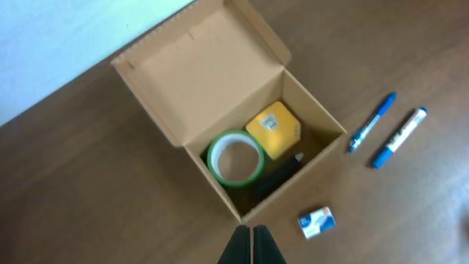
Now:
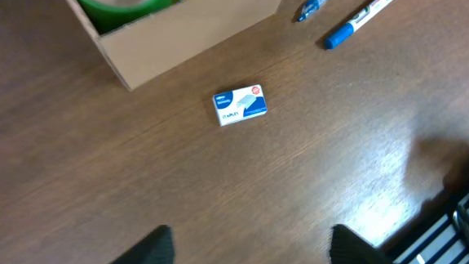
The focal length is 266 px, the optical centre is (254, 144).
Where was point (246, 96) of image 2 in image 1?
[320, 217]
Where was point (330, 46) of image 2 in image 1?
[376, 167]
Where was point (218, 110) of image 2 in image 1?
[302, 228]
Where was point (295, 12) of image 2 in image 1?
[345, 145]
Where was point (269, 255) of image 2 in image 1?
out of view
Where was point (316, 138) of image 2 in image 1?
[376, 238]
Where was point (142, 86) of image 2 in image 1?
[251, 218]
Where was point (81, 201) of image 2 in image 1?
out of view
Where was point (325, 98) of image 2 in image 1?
[378, 206]
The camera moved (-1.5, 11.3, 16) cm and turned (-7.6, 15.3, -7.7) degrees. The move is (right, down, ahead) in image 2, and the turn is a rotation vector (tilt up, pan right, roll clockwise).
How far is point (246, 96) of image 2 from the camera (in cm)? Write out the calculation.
Match in image 1: (320, 217)
Lens distortion: small
Corrected for the turn = (320, 217) rotated by (7.6, -15.3, 7.7) degrees = (240, 182)
Shift in y = 182 - 96 = 86 px
Pixels from centre = 182 - 144 = 38 px
Depth = (focal length * move down - pixels from centre * move ahead) / shift = (266 * 11.3 - 38 * 16) / 86 = (3005.8 - 608) / 86 = 2397.8 / 86 = 27.9 cm
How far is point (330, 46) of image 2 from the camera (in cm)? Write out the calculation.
Match in image 1: (376, 167)
Lens distortion: small
Corrected for the turn = (376, 167) rotated by (7.6, -15.3, 7.7) degrees = (296, 141)
Shift in y = 141 - 46 = 95 px
Pixels from centre = 141 - 144 = -3 px
Depth = (focal length * move down - pixels from centre * move ahead) / shift = (266 * 11.3 - (-3) * 16) / 95 = (3005.8 - (-48)) / 95 = 3053.8 / 95 = 32.1 cm
